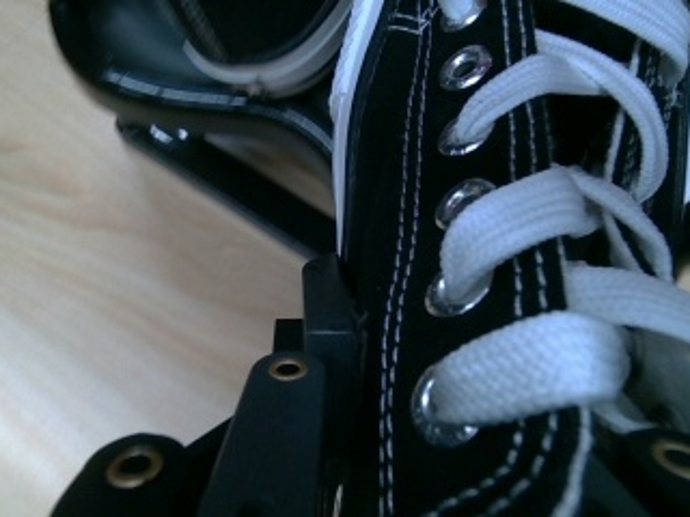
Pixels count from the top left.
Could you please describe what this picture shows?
A close-up of a black lace-up sneaker with white laces and metal eyelets, with black gripper parts in front and another dark, shiny item beside it on a light wood-look surface.

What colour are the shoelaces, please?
The shoelaces are white.

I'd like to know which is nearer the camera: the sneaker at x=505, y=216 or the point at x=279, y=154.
The sneaker at x=505, y=216.

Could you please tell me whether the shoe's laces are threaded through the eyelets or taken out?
Threaded through the eyelets

